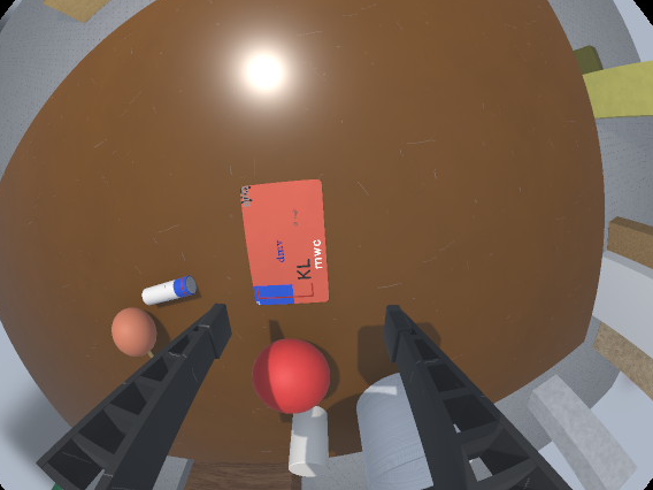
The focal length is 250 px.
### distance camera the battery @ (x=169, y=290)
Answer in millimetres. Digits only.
157

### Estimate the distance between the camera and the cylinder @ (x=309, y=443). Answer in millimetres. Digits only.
161

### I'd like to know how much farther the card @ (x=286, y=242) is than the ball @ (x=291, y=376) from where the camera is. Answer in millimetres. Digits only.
28

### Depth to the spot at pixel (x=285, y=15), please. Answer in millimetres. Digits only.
123

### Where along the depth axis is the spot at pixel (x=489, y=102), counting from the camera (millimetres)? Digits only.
141

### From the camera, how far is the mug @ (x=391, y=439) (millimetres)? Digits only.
137

